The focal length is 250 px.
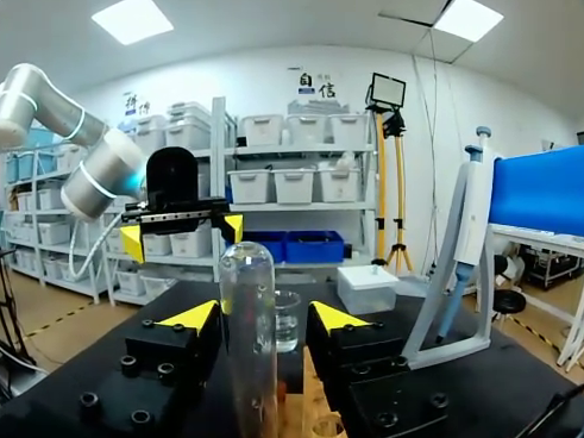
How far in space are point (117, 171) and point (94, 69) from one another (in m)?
3.076

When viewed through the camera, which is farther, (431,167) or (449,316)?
(431,167)

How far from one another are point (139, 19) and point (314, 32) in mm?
1663

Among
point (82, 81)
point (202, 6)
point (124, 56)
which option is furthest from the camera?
point (82, 81)

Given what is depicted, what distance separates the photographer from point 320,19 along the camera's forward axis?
1758 mm

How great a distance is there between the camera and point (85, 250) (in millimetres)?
1857

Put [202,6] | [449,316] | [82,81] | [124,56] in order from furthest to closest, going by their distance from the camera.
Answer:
[82,81] → [124,56] → [202,6] → [449,316]

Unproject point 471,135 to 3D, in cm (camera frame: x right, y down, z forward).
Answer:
(210.8, -93.4, 223.3)

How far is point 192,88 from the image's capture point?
2.246 m

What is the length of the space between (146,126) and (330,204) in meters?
1.625

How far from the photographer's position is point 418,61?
86.15 inches

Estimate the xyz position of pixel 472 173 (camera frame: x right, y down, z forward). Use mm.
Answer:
(183, -44, 201)

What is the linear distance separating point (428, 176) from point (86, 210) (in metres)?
2.644

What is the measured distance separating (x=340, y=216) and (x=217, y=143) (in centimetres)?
127.5

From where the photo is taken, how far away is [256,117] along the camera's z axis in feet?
5.595

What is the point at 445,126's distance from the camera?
7.330ft

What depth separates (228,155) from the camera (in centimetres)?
176.9

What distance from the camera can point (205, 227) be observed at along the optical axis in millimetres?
1940

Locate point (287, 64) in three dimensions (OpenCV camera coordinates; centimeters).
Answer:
(-1.3, -156.8, 221.9)

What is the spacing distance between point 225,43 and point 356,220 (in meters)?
2.238

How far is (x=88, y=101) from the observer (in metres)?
2.261

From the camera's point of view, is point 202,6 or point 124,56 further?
point 124,56
